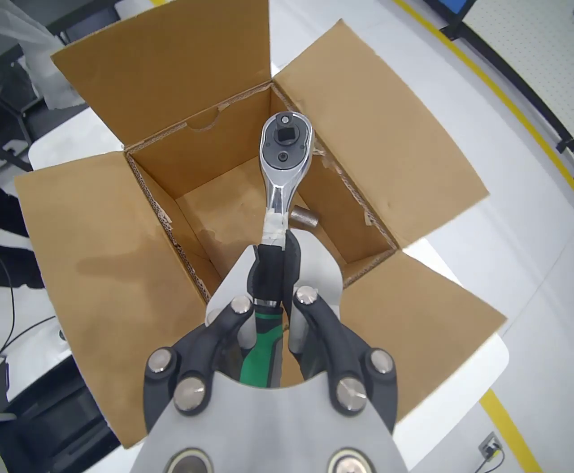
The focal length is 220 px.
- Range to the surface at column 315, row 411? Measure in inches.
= 2.3
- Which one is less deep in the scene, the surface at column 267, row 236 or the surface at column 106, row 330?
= surface at column 267, row 236
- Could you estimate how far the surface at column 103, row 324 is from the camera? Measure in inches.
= 8.2
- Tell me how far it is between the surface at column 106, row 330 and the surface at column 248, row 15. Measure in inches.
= 14.0
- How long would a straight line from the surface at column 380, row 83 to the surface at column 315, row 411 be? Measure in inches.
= 13.9
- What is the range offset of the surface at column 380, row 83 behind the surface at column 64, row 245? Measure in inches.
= 1.8
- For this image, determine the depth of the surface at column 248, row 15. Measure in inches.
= 8.4
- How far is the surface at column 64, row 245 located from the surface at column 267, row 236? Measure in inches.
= 9.1
